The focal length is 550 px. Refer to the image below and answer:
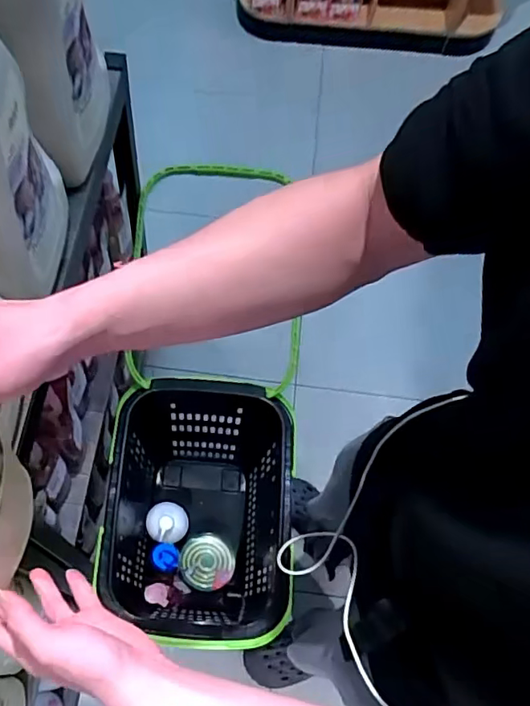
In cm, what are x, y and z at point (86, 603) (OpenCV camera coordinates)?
(-15.7, 22.1, 43.5)

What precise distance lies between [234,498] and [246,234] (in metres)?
1.13

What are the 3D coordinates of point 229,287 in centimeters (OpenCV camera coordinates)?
(-2.8, -4.2, 40.1)

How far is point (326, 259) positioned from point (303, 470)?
144.9cm

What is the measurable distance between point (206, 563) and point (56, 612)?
2.897ft

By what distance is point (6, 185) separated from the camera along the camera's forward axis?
1.896 ft

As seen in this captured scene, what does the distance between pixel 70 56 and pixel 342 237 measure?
50.3 centimetres

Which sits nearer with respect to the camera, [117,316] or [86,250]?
[117,316]

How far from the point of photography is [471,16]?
2.43m

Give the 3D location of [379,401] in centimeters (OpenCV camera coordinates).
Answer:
(33.7, 16.6, 172.2)

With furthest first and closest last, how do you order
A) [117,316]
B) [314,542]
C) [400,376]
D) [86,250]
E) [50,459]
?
[400,376]
[314,542]
[86,250]
[50,459]
[117,316]

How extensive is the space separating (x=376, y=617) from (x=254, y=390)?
66.4 cm

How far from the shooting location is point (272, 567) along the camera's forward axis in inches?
42.26

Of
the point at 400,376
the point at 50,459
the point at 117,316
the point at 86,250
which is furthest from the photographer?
the point at 400,376

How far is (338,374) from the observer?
1.67 meters

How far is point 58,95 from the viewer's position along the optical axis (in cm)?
73.6

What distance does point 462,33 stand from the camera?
8.108ft

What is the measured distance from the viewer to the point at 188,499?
141.1cm

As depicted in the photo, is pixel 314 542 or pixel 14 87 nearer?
pixel 14 87

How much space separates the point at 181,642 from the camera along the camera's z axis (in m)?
0.94

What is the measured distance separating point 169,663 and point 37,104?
0.69 m

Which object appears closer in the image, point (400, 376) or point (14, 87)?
point (14, 87)

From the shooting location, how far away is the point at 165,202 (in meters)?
2.02
